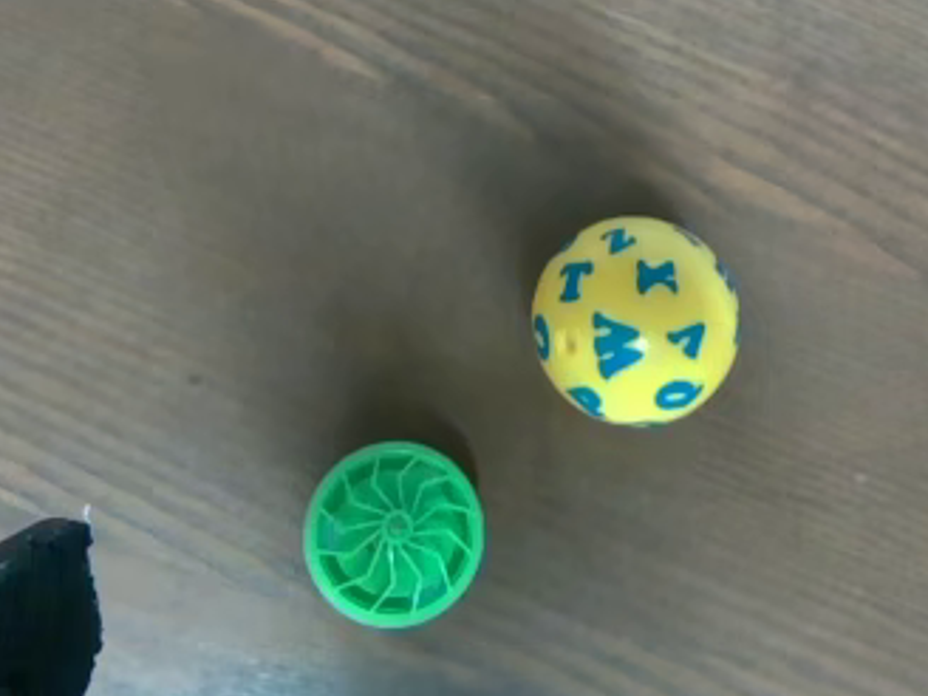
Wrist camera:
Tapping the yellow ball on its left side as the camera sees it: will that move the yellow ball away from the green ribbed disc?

Yes.

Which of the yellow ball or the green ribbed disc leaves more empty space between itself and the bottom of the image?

The yellow ball.

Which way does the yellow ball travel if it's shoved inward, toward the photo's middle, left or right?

Left.

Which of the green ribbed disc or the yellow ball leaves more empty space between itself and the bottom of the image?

The yellow ball.

